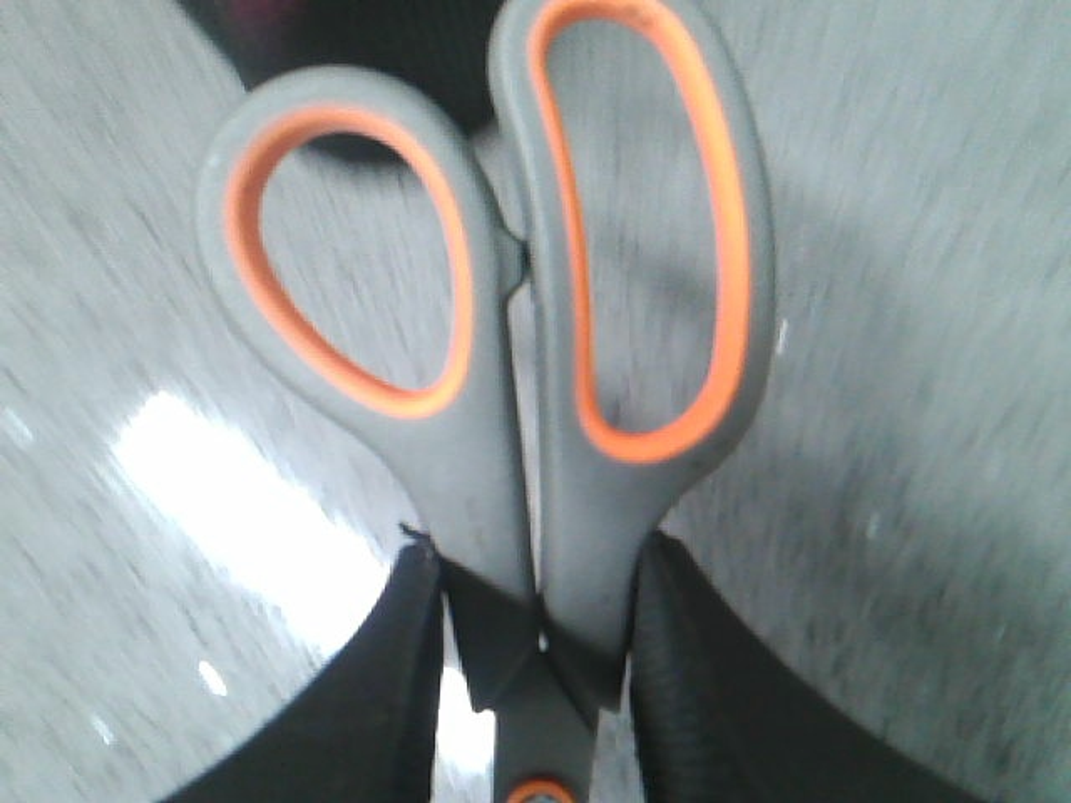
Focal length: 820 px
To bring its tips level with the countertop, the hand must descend 8cm.
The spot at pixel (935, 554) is 0cm above the countertop.
